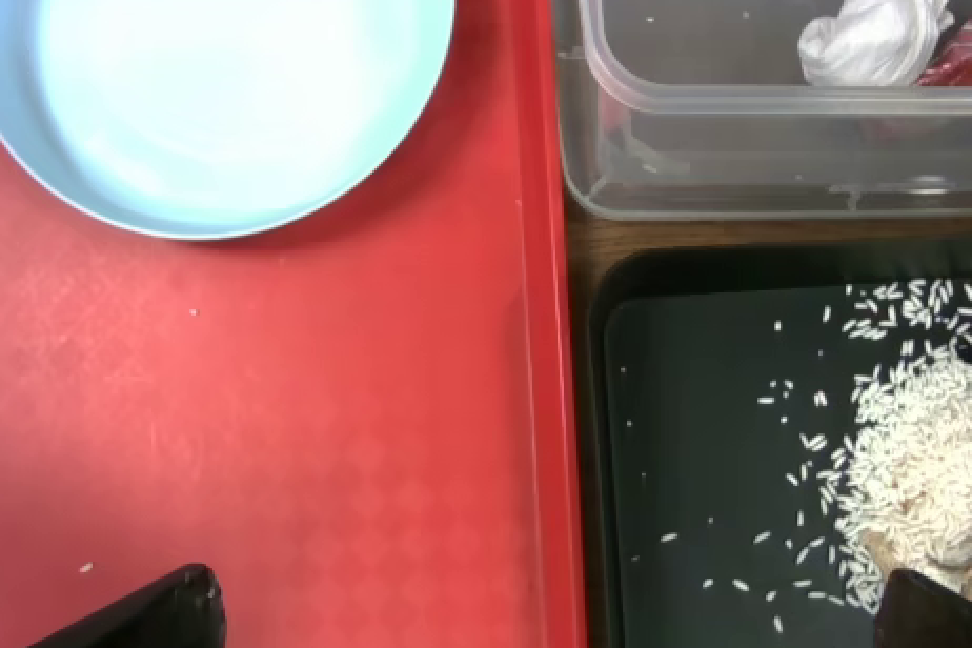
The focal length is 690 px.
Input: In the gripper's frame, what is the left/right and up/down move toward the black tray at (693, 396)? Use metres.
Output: The sideways and vertical offset from the gripper's axis to the black tray at (693, 396) is 0.054 m to the right and 0.055 m down.
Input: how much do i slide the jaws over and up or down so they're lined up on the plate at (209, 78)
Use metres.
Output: 0.138 m to the left and 0.057 m up, roughly.
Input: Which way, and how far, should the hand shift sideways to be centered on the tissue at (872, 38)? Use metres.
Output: Probably 0.114 m to the right.
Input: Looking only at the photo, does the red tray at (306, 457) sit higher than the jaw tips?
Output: Yes.
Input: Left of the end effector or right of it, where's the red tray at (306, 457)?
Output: Left for the red tray at (306, 457).
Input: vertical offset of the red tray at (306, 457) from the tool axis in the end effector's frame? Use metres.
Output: The gripper's vertical error to the red tray at (306, 457), expressed in its own frame, is 0.073 m down.
